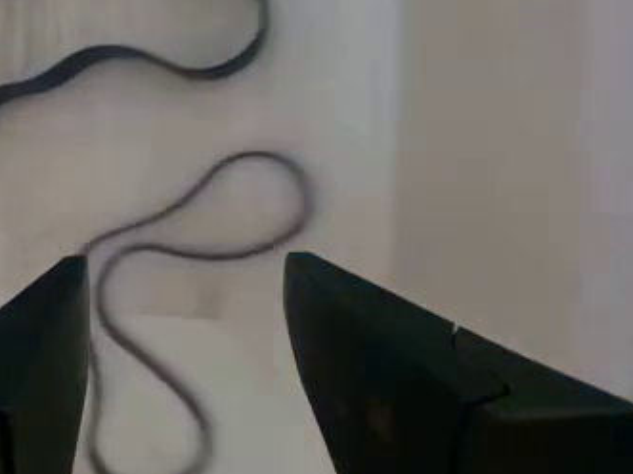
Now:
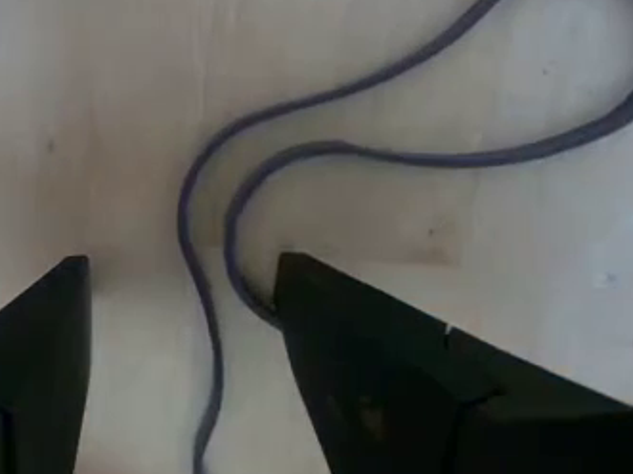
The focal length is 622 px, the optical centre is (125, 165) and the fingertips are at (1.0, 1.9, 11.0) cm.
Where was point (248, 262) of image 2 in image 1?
[110, 315]
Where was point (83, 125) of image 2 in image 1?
[26, 243]
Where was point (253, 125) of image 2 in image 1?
[105, 239]
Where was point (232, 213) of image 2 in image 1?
[100, 286]
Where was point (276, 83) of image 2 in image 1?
[116, 217]
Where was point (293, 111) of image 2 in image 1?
[125, 231]
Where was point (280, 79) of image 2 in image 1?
[118, 215]
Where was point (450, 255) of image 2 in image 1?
[216, 313]
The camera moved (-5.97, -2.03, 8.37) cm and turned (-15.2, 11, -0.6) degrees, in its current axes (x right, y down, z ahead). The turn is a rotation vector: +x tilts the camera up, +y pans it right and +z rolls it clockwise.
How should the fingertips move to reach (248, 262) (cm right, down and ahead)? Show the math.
In image 1: (110, 315)
Lens distortion: small
Corrected for the turn = (110, 315) rotated by (15.2, -11, 0.6) degrees = (-11, 147)
Disparity in x = -11 − 248 = -259 px
Pixels from centre = -11 − 125 = -136 px
Depth = (focal length × move right − pixels from centre × move ahead) ÷ disparity = (622 × (-5.97) − (-136) × 8.37) ÷ (-259) = (-3713.34 − (-1138.32)) ÷ (-259) = -2575.02 ÷ (-259) = 9.9 cm
Right of the camera = (x − centre x) × depth ÷ focal length = (248 − 125) × 9.9 ÷ 622 = 2.0 cm
Down from the camera = (y − centre y) × depth ÷ focal length = (262 − 165) × 9.9 ÷ 622 = 1.5 cm
From the fingertips = (right, down, depth) − fingertips = (2.0, 1.5, 9.9) − (1.0, 1.9, 11.0) = (1.0, -0.4, -1.1) cm
If I closed now, would that point be between the fingertips? yes
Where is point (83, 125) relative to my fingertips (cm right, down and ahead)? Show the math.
In image 1: (26, 243)
Lens distortion: small
Corrected for the turn = (26, 243) rotated by (15.2, -11, 0.6) degrees = (-103, 74)
Disparity in x = -103 − 83 = -186 px
Pixels from centre = -103 − 125 = -228 px
Depth = (focal length × move right − pixels from centre × move ahead) ÷ disparity = (622 × (-5.97) − (-228) × 8.37) ÷ (-186) = (-3713.34 − (-1908.36)) ÷ (-186) = -1804.98 ÷ (-186) = 9.7 cm
Right of the camera = (x − centre x) × depth ÷ focal length = (83 − 125) × 9.7 ÷ 622 = -0.7 cm
Down from the camera = (y − centre y) × depth ÷ focal length = (125 − 165) × 9.7 ÷ 622 = -0.6 cm
From the fingertips = (right, down, depth) − fingertips = (-0.7, -0.6, 9.7) − (1.0, 1.9, 11.0) = (-1.7, -2.5, -1.3) cm
If I closed now, would that point be between the fingertips? no
